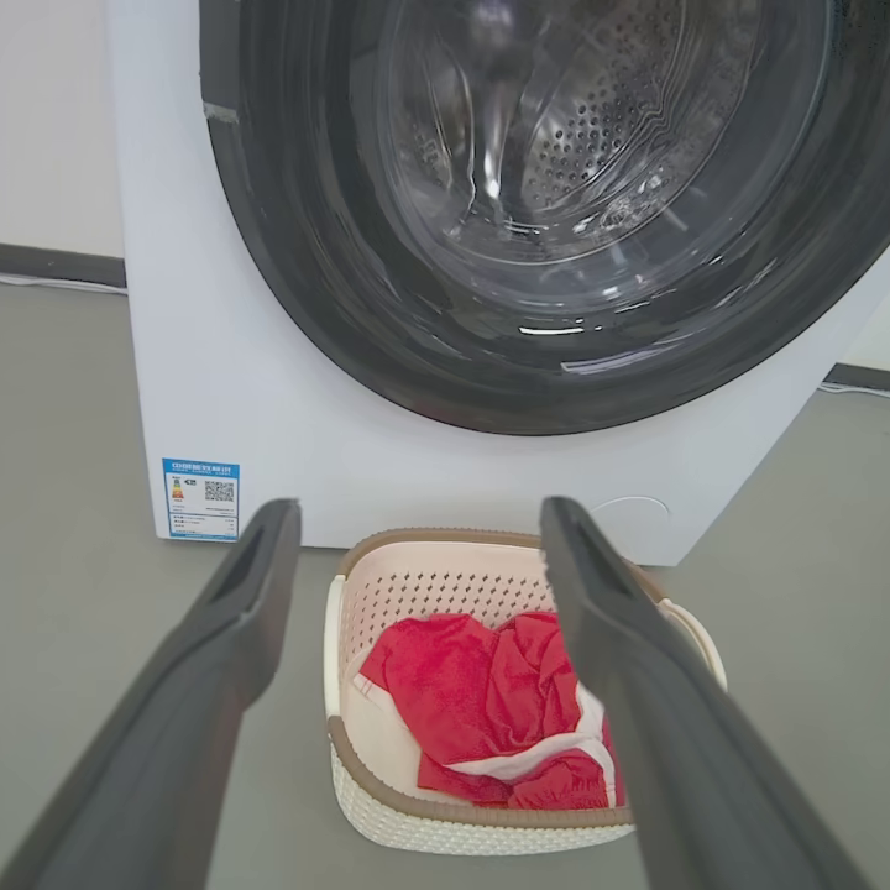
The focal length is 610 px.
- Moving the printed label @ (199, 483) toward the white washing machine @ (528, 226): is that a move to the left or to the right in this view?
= right
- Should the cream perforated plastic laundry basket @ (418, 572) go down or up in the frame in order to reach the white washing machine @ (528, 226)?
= up
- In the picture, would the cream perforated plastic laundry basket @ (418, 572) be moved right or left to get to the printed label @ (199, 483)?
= left
